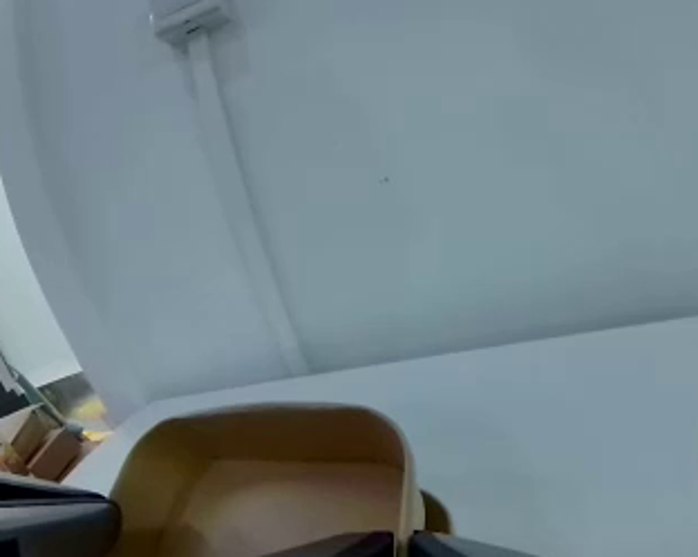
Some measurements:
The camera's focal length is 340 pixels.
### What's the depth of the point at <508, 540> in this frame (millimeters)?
About 142 mm from the camera.

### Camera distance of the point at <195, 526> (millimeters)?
Somewhere near 146 mm.

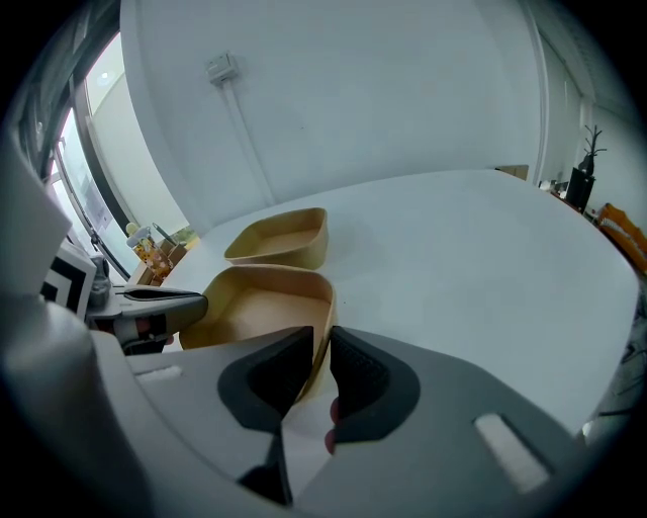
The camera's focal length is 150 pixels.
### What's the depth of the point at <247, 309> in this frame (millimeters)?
About 163 mm from the camera.

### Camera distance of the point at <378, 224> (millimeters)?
Somewhere near 269 mm.

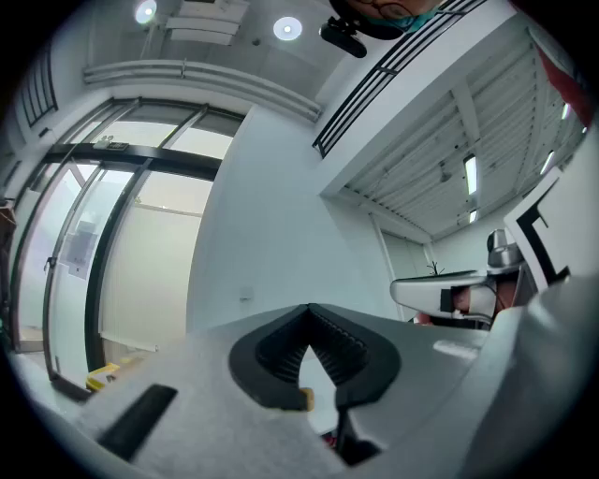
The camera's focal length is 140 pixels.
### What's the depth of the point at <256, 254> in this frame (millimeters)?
About 997 mm from the camera.

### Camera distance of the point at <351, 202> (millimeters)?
Somewhere near 1935 mm.

